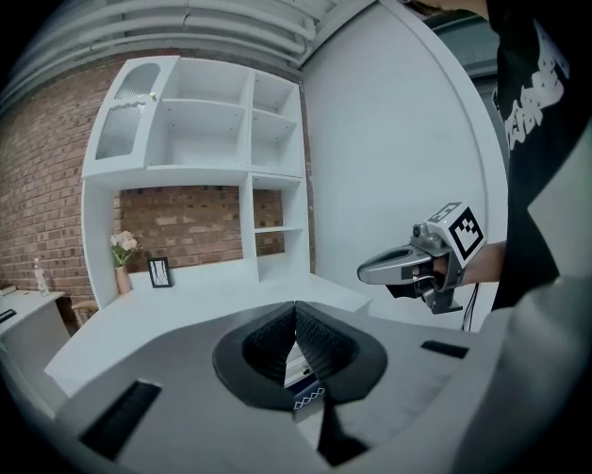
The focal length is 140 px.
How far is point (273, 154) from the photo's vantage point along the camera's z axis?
32.72 inches

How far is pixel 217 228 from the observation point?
0.771 meters

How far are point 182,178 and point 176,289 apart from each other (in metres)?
0.519

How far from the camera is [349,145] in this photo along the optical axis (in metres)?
0.775

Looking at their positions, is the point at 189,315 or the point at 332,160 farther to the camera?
the point at 332,160

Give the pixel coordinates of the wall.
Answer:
(41, 192)

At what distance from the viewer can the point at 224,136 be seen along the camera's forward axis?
2.184ft

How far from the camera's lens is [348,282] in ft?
3.014

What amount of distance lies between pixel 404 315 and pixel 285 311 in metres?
0.844

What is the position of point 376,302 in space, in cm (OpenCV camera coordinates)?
(47.7, 38.8, 74.1)

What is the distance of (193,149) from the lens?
0.592 metres

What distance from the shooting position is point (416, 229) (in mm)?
182

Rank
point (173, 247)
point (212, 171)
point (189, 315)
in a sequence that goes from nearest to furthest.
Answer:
point (189, 315) < point (212, 171) < point (173, 247)

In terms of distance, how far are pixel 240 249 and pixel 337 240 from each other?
2.131 ft

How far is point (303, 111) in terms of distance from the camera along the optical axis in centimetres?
102.7

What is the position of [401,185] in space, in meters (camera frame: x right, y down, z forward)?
(0.508, -0.248, 0.573)

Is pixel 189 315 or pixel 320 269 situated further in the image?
pixel 320 269

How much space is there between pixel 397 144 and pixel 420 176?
0.666ft
